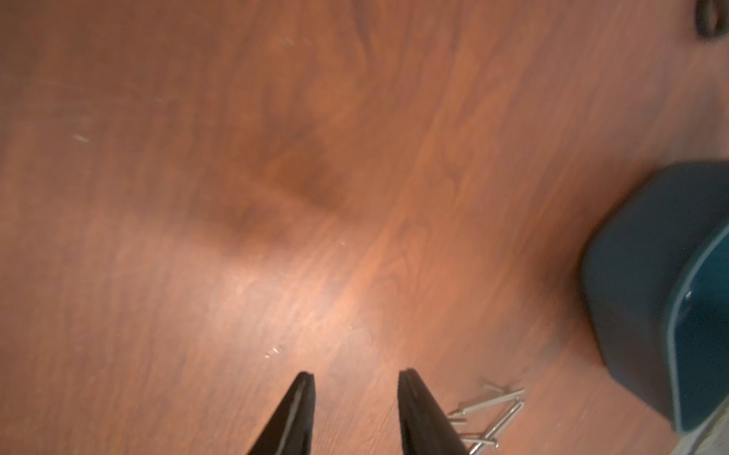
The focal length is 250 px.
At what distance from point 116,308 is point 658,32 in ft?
1.247

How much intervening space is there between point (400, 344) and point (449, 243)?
0.077 m

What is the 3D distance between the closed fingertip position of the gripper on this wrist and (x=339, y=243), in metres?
0.069

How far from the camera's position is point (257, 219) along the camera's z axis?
0.130 metres

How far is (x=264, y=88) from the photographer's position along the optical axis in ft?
0.379

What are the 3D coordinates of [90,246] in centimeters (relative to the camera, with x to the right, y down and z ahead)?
(-11.7, 0.7, 11.0)

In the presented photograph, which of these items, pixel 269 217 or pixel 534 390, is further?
pixel 534 390

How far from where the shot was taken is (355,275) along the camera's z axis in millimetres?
158

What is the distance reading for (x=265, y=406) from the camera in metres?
0.162

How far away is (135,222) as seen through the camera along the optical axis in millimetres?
113

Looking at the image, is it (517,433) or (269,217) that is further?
(517,433)

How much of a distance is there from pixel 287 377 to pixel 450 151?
0.167 metres

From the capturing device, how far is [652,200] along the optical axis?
0.201 meters

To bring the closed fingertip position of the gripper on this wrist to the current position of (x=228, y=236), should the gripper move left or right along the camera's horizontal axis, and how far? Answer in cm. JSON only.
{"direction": "left", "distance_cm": 6.6}

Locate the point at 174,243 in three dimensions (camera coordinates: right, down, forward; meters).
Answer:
(-0.088, 0.006, 0.120)

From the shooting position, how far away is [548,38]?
0.519 feet

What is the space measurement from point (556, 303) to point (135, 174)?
1.041 ft

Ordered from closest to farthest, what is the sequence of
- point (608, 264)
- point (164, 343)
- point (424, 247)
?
point (164, 343)
point (424, 247)
point (608, 264)

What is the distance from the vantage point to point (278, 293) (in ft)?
0.473

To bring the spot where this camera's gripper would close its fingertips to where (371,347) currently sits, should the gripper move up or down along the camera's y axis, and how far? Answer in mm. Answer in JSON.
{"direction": "down", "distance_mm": 27}

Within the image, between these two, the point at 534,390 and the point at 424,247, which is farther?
the point at 534,390

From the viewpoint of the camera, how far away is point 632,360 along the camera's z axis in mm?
228

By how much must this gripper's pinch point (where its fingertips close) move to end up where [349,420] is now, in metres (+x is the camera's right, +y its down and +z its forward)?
(-0.009, 0.083, 0.094)

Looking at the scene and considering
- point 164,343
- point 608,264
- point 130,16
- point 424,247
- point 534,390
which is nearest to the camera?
point 130,16

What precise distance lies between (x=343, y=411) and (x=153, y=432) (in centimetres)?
11.3

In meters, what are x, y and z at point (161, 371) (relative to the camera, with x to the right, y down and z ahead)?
(-0.105, 0.071, 0.135)

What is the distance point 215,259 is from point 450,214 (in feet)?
0.462
